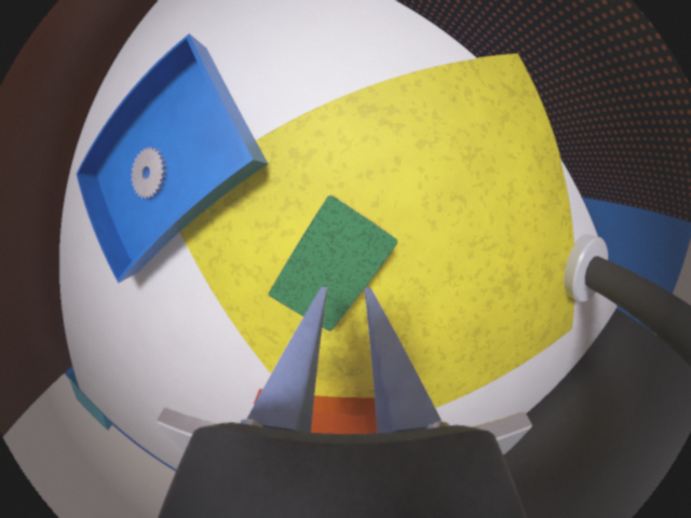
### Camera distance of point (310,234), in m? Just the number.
0.174

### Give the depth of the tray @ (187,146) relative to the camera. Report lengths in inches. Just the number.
7.0

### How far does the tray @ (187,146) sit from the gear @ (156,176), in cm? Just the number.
4.6

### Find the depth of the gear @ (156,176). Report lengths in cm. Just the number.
17.7

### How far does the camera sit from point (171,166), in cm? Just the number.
18.2

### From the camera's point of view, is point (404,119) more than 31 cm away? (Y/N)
N

